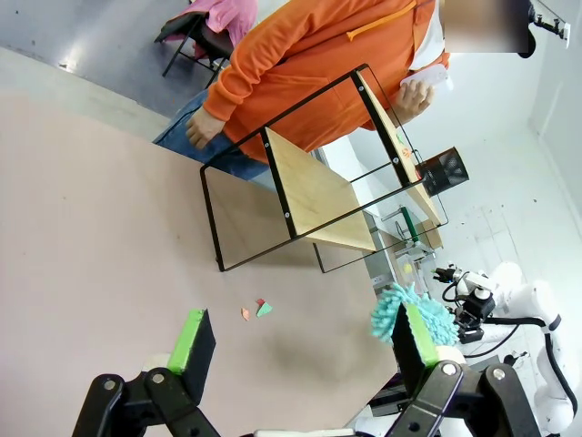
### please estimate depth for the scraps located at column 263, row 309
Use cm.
60.6cm.

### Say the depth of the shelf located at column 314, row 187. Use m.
0.625m.

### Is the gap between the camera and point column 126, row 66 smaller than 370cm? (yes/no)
Yes.

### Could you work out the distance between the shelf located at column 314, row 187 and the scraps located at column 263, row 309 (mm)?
254mm.

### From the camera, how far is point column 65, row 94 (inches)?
51.3in.

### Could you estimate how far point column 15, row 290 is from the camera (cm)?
25.2cm.

